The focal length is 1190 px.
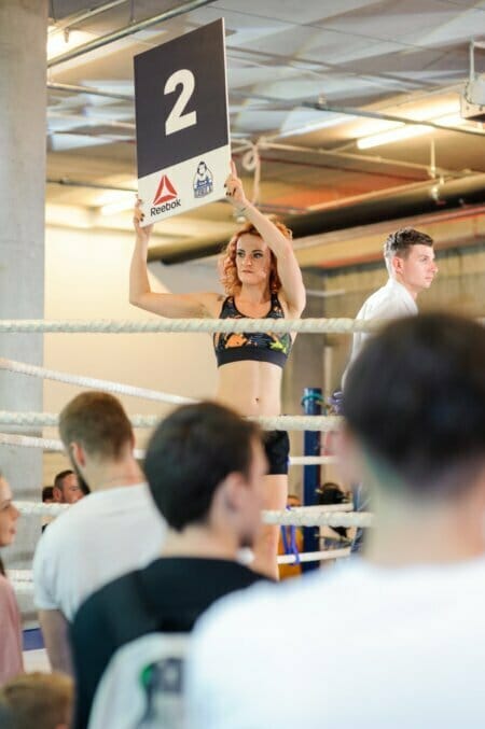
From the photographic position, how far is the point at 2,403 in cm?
544

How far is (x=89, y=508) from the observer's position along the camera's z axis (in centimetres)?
175

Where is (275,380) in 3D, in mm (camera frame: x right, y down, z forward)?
(99, 49, 3578)

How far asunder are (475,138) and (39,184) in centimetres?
479

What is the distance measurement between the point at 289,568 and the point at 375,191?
4.76 meters

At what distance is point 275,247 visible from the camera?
137 inches

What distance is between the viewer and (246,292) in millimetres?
3605

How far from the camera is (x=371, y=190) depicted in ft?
37.3

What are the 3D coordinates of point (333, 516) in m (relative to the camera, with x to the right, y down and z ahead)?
(0.23, 0.39, 3.03)

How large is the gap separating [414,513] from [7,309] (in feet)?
15.5

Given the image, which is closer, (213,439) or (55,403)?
(213,439)

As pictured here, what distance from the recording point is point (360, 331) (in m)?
2.95

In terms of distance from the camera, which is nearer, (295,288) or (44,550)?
(44,550)

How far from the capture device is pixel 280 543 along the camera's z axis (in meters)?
7.66

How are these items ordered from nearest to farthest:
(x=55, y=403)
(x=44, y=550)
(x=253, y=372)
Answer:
1. (x=44, y=550)
2. (x=253, y=372)
3. (x=55, y=403)

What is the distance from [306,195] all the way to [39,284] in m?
6.42

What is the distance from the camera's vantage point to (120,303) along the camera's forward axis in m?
11.9

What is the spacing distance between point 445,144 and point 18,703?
8.61 m

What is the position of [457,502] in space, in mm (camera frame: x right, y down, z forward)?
(151, 97, 832)

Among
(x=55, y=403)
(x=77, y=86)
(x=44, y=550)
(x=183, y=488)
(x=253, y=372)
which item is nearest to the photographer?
(x=183, y=488)

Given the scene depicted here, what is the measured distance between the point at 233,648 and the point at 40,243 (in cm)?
489

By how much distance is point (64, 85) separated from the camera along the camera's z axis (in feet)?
25.0

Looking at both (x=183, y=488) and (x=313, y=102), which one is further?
(x=313, y=102)
